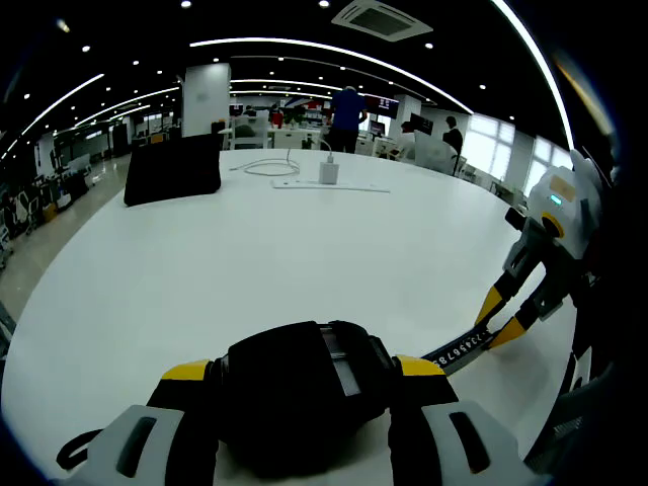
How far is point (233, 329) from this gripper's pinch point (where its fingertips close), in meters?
0.083

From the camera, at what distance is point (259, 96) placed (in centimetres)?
485.7

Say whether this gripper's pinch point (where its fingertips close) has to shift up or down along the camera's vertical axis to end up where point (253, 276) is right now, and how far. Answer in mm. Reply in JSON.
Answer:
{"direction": "up", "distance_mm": 37}

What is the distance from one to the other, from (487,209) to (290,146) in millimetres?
2933

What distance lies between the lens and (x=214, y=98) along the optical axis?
3.910m

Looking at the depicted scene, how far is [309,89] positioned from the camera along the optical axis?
489.9 cm

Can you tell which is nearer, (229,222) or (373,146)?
(229,222)

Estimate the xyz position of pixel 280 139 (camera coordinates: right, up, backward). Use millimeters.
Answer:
(-488, 1752, -2872)

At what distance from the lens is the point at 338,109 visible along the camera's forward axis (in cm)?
241.4

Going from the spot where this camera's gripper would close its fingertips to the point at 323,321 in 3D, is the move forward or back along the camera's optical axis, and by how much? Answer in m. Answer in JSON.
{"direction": "forward", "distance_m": 0.064}

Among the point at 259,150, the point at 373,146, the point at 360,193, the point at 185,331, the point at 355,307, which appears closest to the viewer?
the point at 185,331

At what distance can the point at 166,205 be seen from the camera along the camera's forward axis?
340 mm

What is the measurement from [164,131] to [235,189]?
6.025m

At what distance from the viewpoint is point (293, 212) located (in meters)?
0.349

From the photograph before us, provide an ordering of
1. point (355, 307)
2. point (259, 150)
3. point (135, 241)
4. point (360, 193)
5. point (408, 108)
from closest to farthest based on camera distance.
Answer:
point (355, 307) → point (135, 241) → point (360, 193) → point (259, 150) → point (408, 108)

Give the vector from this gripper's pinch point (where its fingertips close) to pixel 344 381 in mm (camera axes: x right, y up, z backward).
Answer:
(8, 13, 46)

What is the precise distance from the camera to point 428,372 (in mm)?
77

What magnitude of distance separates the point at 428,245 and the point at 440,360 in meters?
0.219

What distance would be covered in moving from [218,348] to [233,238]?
0.522 feet

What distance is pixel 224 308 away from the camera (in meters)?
0.177

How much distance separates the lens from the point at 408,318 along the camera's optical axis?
7.47 inches

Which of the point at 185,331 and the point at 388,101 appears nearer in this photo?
the point at 185,331

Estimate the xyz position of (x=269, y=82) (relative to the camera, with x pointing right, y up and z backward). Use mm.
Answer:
(-1256, 4997, -4631)

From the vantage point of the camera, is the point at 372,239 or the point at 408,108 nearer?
the point at 372,239

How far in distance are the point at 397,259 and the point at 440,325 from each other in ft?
0.363

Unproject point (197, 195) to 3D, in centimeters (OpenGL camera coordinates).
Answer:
(-23.4, 12.2, -38.1)

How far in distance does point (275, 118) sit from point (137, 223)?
403.3cm
